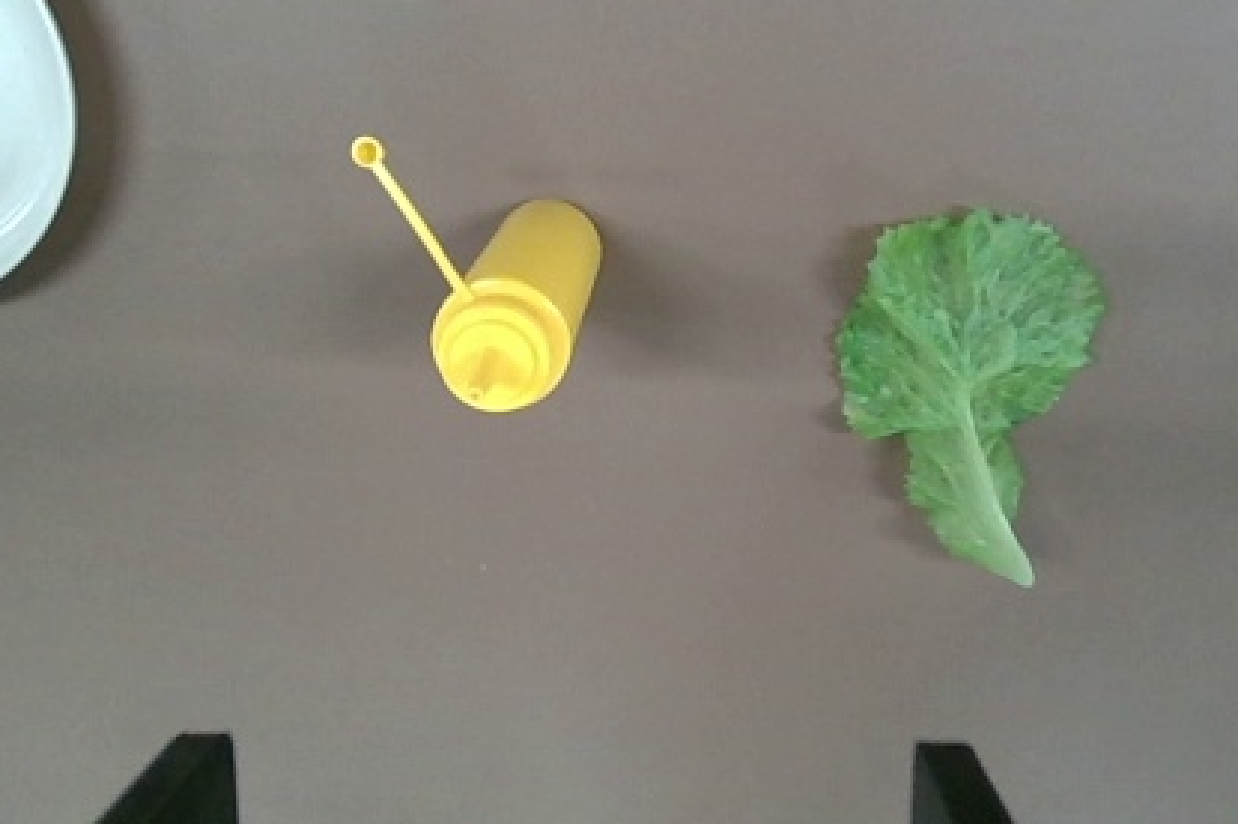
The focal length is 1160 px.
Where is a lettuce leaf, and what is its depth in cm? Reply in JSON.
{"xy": [973, 314], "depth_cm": 51.0}
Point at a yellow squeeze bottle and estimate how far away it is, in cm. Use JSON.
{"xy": [511, 314], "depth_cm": 38.3}
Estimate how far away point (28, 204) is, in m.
0.510
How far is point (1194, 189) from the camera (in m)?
0.509
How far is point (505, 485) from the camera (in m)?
0.563
